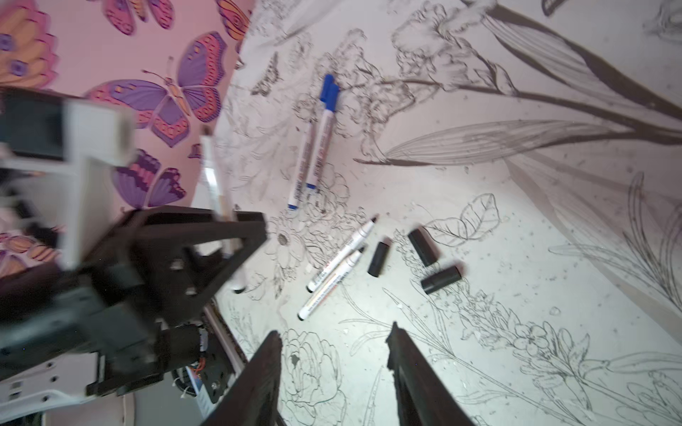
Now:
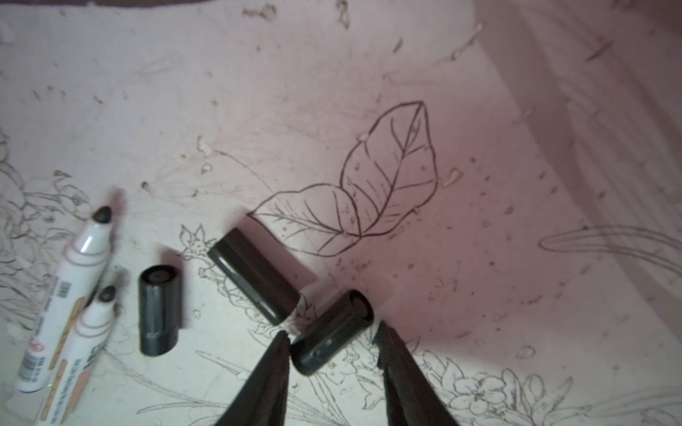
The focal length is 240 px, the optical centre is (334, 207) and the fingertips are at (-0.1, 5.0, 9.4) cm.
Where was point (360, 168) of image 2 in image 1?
[468, 213]
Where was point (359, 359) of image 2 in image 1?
[461, 303]
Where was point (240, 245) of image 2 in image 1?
[418, 235]
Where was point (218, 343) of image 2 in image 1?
[393, 284]
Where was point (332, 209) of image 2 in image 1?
[456, 227]
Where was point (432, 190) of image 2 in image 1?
[497, 223]
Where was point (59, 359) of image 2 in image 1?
[332, 273]
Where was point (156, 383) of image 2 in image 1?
[356, 304]
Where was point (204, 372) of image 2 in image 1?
[382, 300]
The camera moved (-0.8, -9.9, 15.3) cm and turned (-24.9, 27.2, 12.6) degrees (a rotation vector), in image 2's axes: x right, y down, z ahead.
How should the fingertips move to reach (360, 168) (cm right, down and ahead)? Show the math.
Same point in image 1: (468, 213)
Lens distortion: small
With the camera's turn undone = (468, 213) rotated by (24.9, -27.2, -12.6) degrees = (335, 91)
Parallax in y = 91 - 168 = -77 px
Pixels from centre = 91 - 207 = -116 px
Depth = (focal length * move down - pixels from centre * move ahead) / parallax = (240 * (-9.9) - (-116) * 15.3) / (-77) = (-2376 - (-1774.8)) / (-77) = -601.2 / (-77) = 7.8 cm
Right of the camera = (x - centre x) * depth / focal length = (360 - 334) * 7.8 / 240 = 0.8 cm
Down from the camera = (y - centre y) * depth / focal length = (168 - 207) * 7.8 / 240 = -1.3 cm
From the fingertips = (right, down, depth) - fingertips = (0.8, -1.3, 7.8) - (-0.1, 5.0, 9.4) = (0.9, -6.3, -1.6) cm
Between the fingers? no
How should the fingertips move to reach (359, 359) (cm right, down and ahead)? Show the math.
Same point in image 1: (461, 303)
Lens distortion: small
With the camera's turn undone = (461, 303) rotated by (24.9, -27.2, -12.6) degrees = (337, 175)
Parallax in y = 175 - 359 = -184 px
Pixels from centre = 175 - 207 = -32 px
Depth = (focal length * move down - pixels from centre * move ahead) / parallax = (240 * (-9.9) - (-32) * 15.3) / (-184) = (-2376 - (-489.6)) / (-184) = -1886.4 / (-184) = 10.3 cm
Right of the camera ≈ 1.1 cm
Down from the camera ≈ 6.1 cm
From the fingertips = (right, down, depth) - fingertips = (1.1, 6.1, 10.3) - (-0.1, 5.0, 9.4) = (1.2, 1.1, 0.9) cm
Between the fingers? maybe
